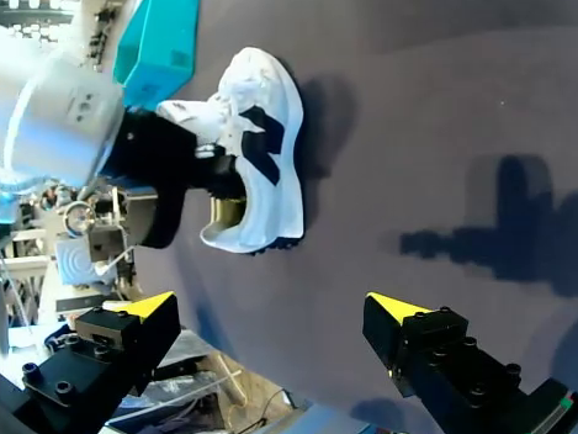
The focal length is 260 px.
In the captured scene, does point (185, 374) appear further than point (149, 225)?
Yes

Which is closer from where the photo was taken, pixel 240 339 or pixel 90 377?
pixel 90 377

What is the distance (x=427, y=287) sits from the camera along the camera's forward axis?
0.789 ft

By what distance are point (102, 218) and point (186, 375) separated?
291.0 centimetres

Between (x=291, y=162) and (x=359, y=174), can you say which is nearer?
(x=359, y=174)

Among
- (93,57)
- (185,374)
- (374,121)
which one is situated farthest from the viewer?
(93,57)

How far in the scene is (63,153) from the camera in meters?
0.123

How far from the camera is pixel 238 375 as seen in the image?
190.7 cm

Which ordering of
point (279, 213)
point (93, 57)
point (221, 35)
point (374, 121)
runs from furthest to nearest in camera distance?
1. point (93, 57)
2. point (221, 35)
3. point (279, 213)
4. point (374, 121)

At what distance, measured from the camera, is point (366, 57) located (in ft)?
0.834

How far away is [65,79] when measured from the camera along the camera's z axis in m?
0.107

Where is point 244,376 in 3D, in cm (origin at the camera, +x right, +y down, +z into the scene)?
(-34.7, 134.4, 185.6)

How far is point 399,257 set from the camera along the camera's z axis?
260 millimetres

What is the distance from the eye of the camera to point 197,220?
52.6 centimetres

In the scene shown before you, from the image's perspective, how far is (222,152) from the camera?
0.744 ft

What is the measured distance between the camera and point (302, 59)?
0.313m

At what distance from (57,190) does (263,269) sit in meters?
3.684

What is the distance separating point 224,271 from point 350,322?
0.264 meters

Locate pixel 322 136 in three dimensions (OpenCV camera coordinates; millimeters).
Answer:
(42, -100, 310)

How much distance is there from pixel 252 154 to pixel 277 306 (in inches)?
9.32

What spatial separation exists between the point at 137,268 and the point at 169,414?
2.259m

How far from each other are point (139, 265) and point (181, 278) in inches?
16.39

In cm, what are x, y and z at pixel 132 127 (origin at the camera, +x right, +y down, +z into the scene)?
(-12.4, -7.0, 17.0)
